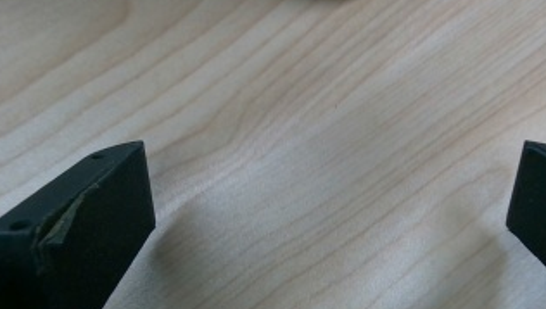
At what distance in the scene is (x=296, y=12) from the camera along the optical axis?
102 mm

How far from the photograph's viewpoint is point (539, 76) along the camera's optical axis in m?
0.091

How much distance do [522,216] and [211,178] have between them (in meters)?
0.062

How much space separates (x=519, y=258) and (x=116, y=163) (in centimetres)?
8.0

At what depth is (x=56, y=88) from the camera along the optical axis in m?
0.096

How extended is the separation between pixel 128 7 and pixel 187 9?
0.016 m

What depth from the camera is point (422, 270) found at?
7.4 centimetres

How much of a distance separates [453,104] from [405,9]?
0.103ft

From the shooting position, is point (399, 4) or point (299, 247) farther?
point (399, 4)

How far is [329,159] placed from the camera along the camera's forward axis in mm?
85

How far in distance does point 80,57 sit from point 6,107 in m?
0.021

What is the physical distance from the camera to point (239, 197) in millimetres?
82

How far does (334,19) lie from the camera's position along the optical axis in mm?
101

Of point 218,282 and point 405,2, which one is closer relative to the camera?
point 218,282

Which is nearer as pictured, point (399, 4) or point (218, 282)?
point (218, 282)

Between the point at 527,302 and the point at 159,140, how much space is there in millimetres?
85

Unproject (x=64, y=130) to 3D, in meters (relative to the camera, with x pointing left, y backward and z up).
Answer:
(0.049, -0.091, 0.006)

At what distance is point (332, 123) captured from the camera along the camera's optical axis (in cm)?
8.8

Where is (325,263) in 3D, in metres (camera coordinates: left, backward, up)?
(-0.011, -0.076, -0.022)

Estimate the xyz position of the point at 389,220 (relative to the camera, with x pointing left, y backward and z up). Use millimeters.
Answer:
(-25, -79, -14)

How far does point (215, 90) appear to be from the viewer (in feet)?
0.307
